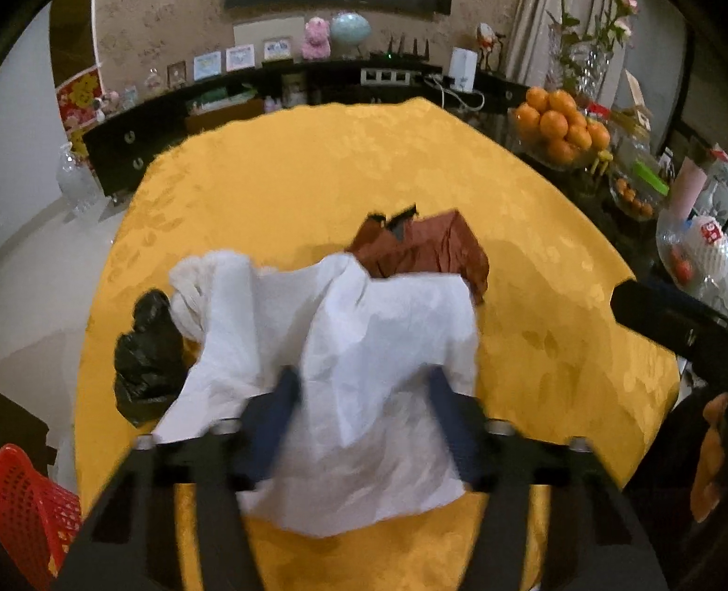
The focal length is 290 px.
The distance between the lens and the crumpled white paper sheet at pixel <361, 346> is 10 centimeters.
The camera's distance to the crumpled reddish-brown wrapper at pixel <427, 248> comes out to 15 centimeters.
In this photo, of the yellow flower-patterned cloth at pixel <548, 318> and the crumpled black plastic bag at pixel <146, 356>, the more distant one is the yellow flower-patterned cloth.
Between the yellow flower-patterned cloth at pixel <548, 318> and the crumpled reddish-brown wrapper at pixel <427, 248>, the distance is 12 centimeters.
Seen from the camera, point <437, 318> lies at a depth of 11 centimeters.
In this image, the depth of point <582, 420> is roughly 13 centimeters.
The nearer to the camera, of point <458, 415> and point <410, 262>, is point <458, 415>.
